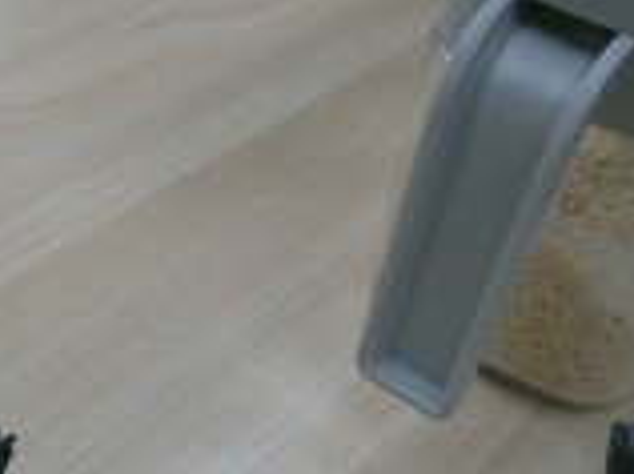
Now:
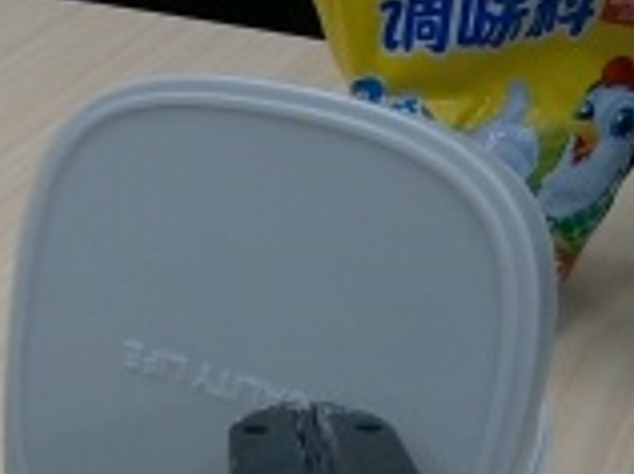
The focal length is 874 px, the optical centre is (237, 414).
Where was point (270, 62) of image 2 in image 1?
out of view
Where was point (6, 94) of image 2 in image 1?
out of view
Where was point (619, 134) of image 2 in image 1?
out of view
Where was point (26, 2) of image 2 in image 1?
out of view
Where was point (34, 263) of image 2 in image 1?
out of view
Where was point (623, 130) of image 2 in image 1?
out of view
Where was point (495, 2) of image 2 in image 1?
out of view
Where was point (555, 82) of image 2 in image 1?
out of view
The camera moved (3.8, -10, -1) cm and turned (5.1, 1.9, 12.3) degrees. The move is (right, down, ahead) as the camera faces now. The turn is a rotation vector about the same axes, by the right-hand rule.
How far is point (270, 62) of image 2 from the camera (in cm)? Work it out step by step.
Match in image 1: out of view, so can't triangulate
Estimated depth ≈ 49.7 cm
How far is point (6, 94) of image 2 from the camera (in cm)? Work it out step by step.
Match in image 1: out of view, so can't triangulate
Estimated depth ≈ 48.4 cm
